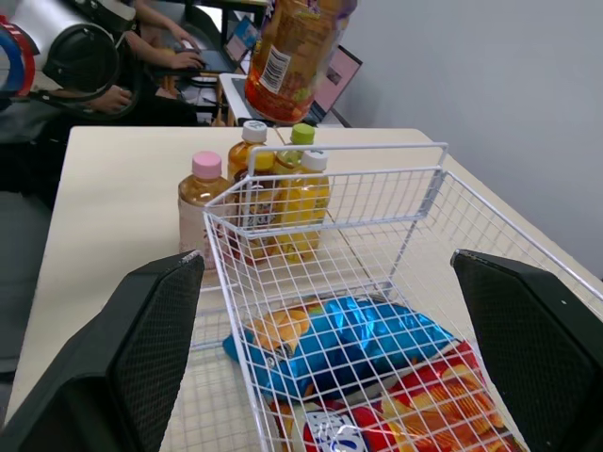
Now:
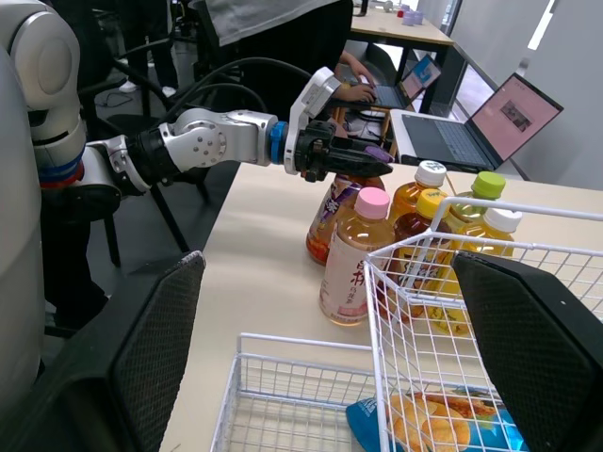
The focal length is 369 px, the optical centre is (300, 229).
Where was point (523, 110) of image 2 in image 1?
[333, 66]
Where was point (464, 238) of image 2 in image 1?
[278, 177]
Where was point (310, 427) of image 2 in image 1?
[195, 367]
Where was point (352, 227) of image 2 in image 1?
[195, 189]
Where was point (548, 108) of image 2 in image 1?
[351, 63]
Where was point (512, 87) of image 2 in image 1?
hidden
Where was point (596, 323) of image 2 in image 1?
on the gripper
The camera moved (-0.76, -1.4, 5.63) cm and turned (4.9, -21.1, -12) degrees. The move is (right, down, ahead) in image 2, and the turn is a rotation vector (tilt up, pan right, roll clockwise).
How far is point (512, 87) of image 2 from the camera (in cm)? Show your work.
Same point in image 1: hidden, so can't triangulate
Estimated depth ~ 126.7 cm
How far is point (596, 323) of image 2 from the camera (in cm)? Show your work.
Same point in image 1: it moves with the camera, so can't triangulate
Estimated depth ~ 6.4 cm
